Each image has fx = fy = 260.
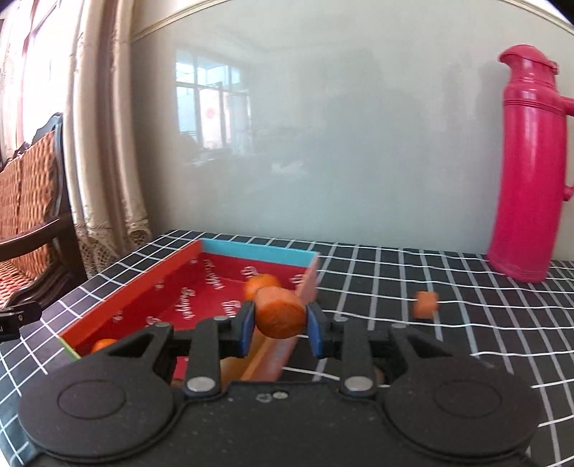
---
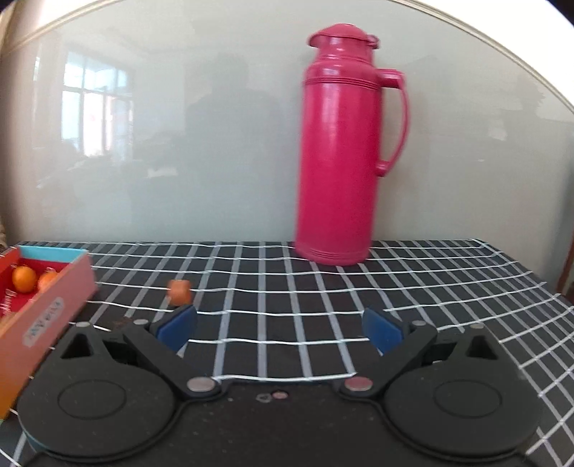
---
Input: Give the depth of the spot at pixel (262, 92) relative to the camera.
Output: 419 millimetres
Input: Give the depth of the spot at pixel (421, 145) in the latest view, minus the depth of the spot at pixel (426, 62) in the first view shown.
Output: 136 millimetres
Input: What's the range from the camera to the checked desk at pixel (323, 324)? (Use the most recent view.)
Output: 277 millimetres
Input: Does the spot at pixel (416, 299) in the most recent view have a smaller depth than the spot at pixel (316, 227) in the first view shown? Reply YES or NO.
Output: YES
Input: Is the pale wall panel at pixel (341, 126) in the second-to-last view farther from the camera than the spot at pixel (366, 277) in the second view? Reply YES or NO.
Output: YES
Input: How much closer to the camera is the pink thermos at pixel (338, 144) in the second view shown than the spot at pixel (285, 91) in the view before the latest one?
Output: 87 millimetres
